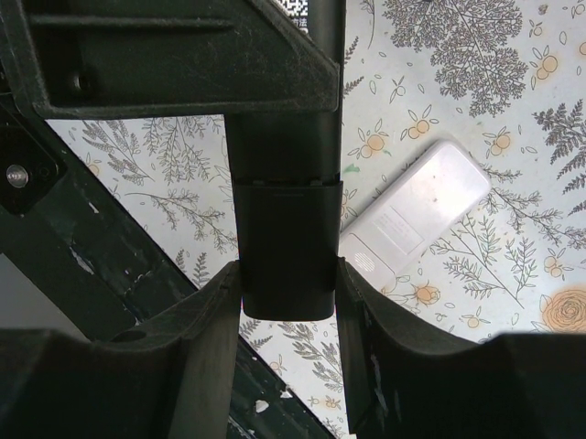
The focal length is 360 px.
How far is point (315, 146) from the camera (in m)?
0.120
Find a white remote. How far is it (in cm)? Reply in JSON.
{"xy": [444, 183], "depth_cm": 26.2}
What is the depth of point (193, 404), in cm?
6.8
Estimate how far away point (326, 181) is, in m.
0.127
